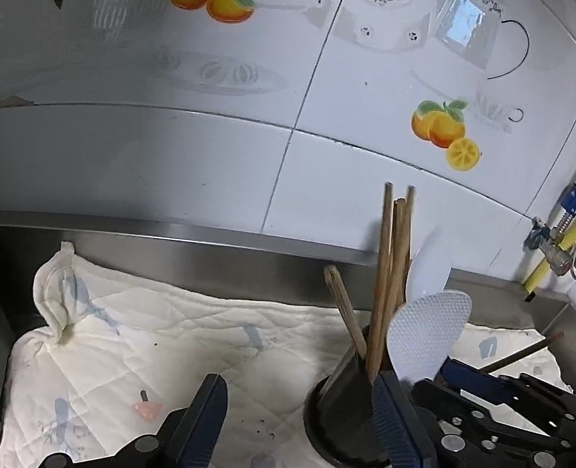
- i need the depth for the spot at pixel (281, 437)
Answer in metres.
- It's roughly 0.260m from the lens.
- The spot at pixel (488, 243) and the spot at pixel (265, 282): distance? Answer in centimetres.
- I get 30.1cm.
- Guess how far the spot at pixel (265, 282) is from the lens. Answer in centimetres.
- 32.4cm or so.
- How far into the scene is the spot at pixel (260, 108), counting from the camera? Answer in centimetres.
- 25.7cm from the camera.
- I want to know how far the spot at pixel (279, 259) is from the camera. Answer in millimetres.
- 313mm.
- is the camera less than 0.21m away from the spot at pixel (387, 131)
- No.
